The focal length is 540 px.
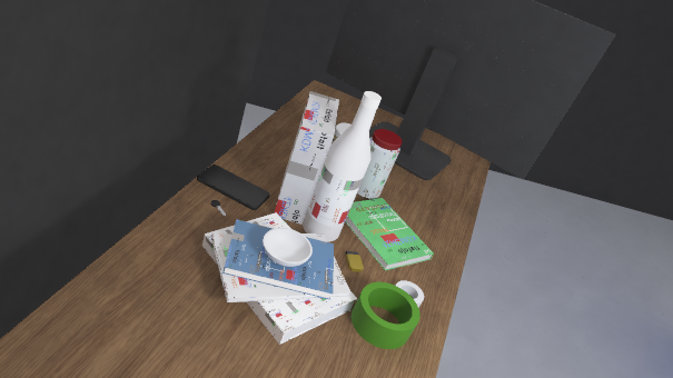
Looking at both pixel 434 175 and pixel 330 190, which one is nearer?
pixel 330 190

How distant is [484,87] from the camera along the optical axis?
1.280 m

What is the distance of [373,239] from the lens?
1.077 m

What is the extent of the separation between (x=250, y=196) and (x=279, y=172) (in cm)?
13.2

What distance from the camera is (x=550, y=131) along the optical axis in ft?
4.076

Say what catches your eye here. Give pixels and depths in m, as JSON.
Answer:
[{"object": "bottle", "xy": [342, 173], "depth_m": 0.961}, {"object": "book", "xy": [267, 271], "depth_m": 0.863}, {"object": "phone", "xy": [234, 187], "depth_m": 1.086}, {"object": "bowl", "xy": [287, 247], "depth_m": 0.919}]

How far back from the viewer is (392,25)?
133.9cm

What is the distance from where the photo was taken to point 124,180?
48.20 inches

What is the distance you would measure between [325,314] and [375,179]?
1.287 feet

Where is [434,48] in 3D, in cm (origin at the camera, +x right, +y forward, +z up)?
(22.7, 130.7, 33.0)

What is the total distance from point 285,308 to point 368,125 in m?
0.338

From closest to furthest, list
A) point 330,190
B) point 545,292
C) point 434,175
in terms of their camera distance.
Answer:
point 330,190 < point 434,175 < point 545,292

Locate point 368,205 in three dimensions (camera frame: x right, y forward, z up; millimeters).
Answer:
(67, 1168, -35)

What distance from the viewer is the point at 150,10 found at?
103.3 cm

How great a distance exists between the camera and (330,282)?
890 millimetres

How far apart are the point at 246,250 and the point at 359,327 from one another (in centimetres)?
22.3

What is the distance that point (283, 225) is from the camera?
1.007 m
